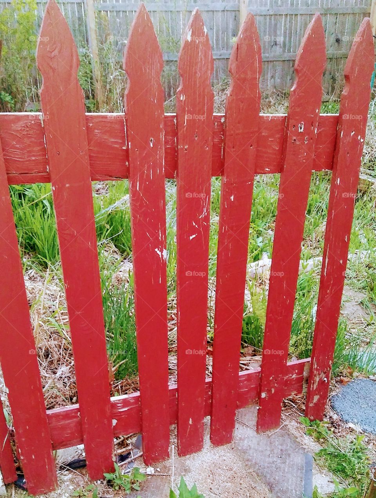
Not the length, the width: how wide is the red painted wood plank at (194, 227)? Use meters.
0.08 m
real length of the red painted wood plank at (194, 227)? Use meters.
1.02 m
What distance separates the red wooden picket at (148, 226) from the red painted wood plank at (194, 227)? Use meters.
0.11 m
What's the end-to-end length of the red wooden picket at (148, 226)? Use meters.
1.02 m
